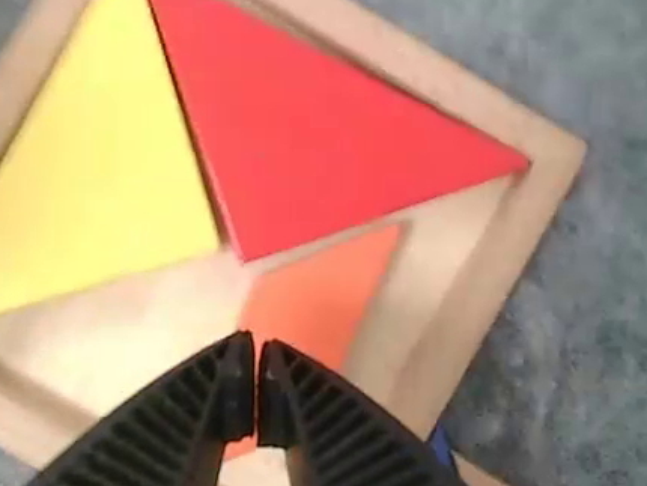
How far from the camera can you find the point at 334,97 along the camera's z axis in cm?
15.1

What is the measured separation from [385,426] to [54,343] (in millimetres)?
88

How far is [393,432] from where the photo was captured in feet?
0.328

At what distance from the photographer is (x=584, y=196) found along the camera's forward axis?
0.542 ft

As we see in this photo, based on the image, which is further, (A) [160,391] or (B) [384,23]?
(B) [384,23]

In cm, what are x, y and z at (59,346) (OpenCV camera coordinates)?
(-6.0, 2.4, 15.3)

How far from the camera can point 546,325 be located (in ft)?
0.538

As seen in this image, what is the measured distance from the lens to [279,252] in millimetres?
149

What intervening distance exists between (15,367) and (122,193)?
0.153 feet

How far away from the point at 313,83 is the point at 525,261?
0.203ft

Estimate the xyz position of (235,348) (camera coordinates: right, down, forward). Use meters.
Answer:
(-0.015, 0.018, 0.116)

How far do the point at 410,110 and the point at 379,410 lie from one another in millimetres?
73

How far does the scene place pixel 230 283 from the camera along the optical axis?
0.512ft

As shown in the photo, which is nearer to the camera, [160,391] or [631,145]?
[160,391]

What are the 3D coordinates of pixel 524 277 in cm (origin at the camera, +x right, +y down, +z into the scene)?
(4.7, 0.8, 16.3)

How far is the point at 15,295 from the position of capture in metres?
0.145

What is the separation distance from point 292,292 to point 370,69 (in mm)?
53

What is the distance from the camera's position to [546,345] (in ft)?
0.538

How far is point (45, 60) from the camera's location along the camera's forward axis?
5.78 inches

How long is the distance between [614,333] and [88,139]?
129 mm

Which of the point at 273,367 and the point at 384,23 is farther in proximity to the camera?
the point at 384,23
